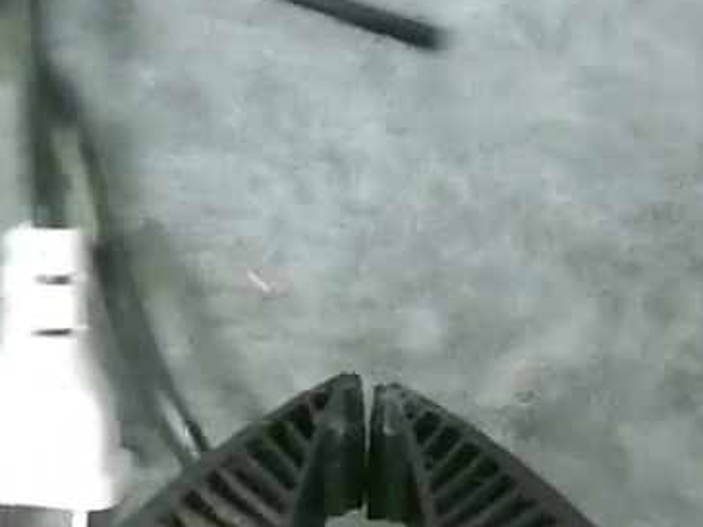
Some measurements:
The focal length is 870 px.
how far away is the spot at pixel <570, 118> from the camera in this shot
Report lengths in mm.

Looks like 141 mm.

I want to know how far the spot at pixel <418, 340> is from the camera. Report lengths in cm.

13.8 cm, roughly.

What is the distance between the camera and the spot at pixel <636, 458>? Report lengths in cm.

Roughly 13.5 cm.

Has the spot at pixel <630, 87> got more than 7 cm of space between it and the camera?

yes

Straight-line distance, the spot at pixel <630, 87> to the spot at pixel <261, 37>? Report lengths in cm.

It's about 6.1 cm.

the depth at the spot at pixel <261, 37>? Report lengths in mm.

Its depth is about 144 mm.

